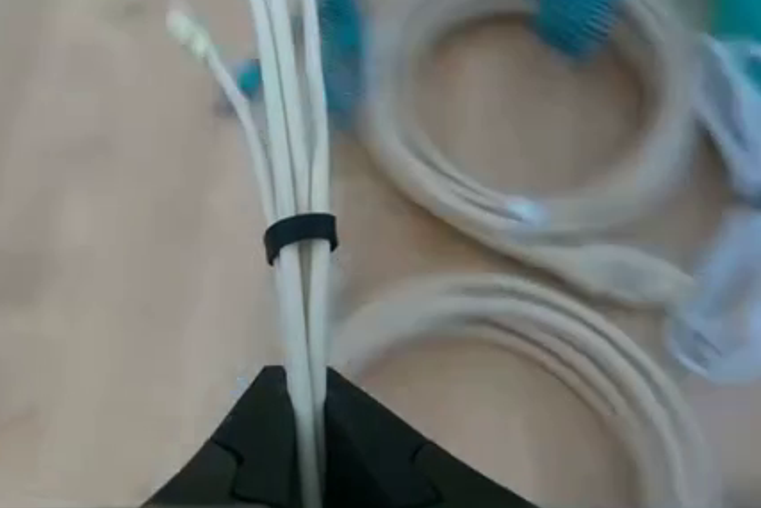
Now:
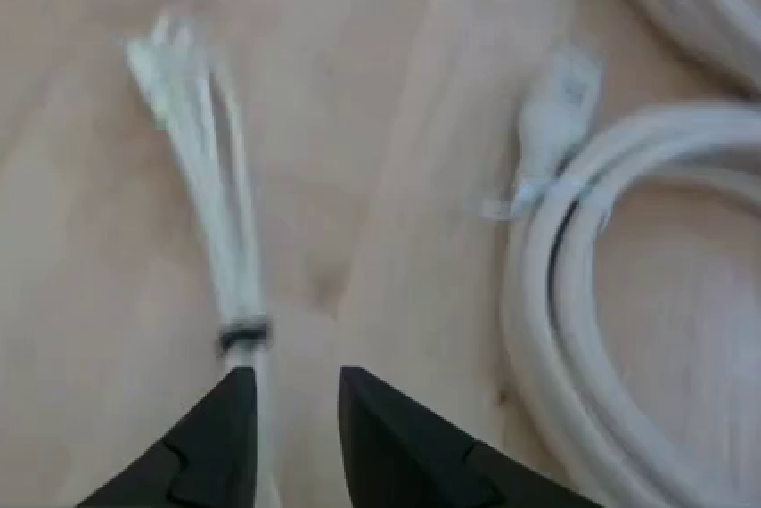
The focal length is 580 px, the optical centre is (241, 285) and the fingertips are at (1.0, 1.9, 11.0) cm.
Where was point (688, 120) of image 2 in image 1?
[428, 290]
